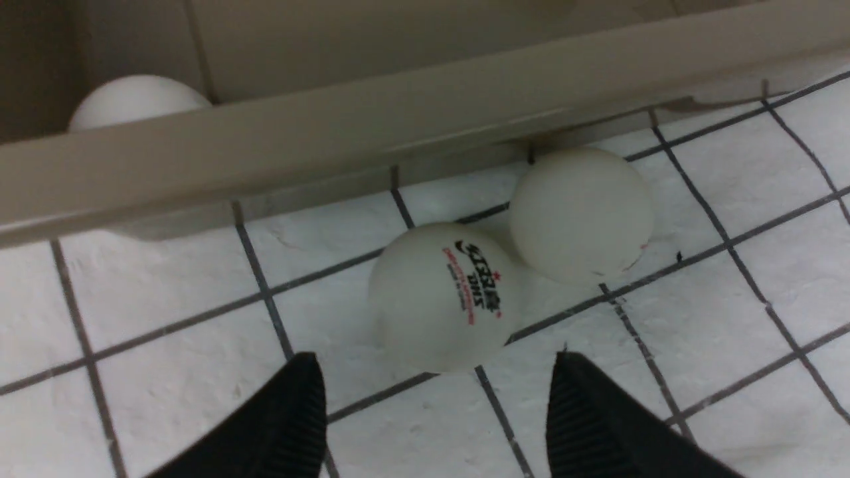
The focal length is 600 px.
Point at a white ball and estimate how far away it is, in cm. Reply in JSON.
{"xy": [582, 216], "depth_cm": 16.0}
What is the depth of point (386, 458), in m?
0.161
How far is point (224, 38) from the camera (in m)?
0.204
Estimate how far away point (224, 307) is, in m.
0.170
